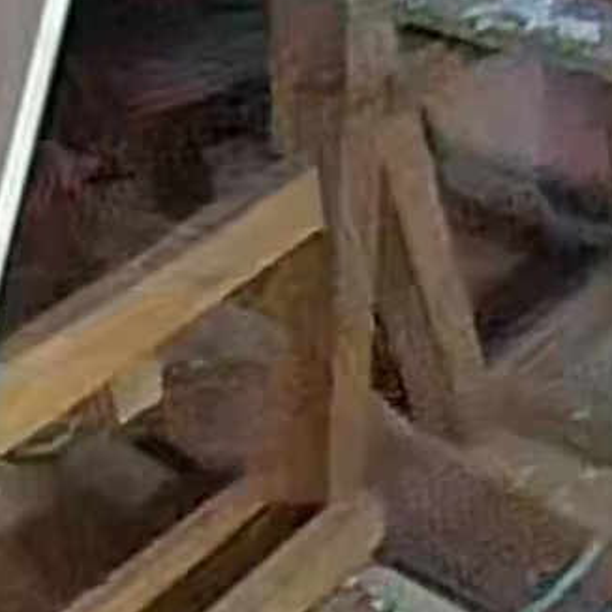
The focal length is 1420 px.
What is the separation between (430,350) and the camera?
101.8 centimetres

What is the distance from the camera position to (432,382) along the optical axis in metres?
1.02

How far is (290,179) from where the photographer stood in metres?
0.76

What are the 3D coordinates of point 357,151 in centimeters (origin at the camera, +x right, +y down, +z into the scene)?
(2.8, -8.1, 75.6)

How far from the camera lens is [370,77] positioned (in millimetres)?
757

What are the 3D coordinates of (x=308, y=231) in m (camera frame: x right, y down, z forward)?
(0.002, -0.039, 0.769)

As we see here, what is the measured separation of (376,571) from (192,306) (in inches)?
10.66

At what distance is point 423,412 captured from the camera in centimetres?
103.0

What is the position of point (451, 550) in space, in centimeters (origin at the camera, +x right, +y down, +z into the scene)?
(10.6, 17.9, 102.8)

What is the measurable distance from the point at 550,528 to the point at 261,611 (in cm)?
24.6

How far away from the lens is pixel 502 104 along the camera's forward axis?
1.35m

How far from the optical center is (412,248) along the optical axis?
3.278 ft

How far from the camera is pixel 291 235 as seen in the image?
76.3 centimetres

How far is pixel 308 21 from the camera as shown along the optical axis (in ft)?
2.40
